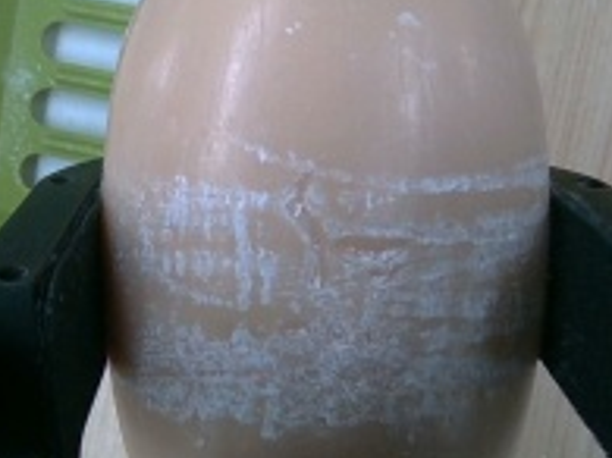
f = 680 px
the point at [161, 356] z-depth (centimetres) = 7.1
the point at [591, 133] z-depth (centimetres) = 17.3
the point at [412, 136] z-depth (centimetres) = 6.6
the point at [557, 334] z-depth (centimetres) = 8.3
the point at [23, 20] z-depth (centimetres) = 16.3
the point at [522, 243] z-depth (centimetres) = 7.5
